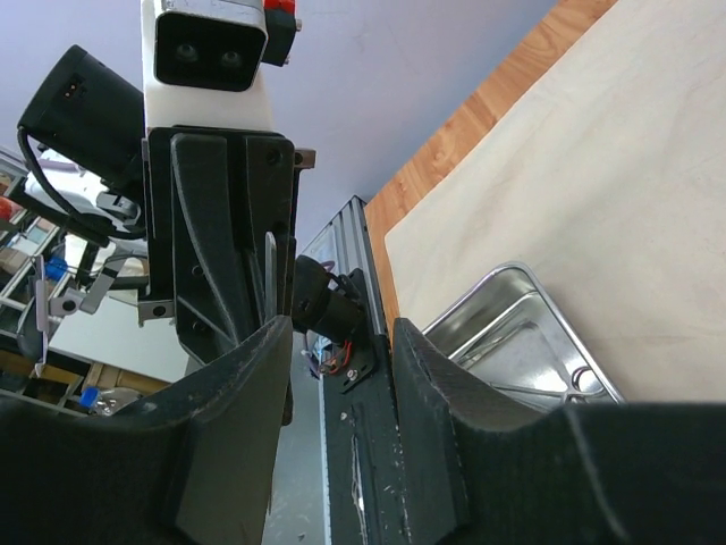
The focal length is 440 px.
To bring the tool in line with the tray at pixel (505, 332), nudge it right.
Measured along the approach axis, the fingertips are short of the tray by 142 millimeters.
